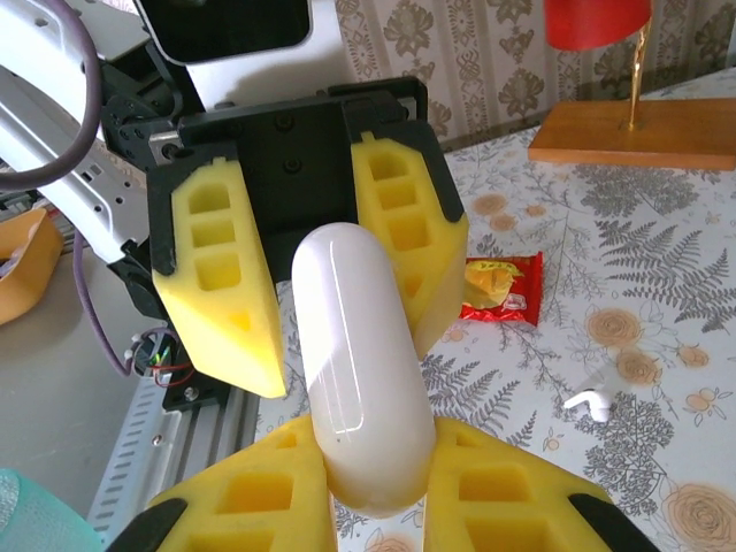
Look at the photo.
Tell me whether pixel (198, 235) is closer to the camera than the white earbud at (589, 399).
Yes.
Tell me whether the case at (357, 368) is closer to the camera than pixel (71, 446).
Yes.
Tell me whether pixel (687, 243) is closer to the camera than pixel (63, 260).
Yes.
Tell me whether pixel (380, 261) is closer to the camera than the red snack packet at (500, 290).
Yes.
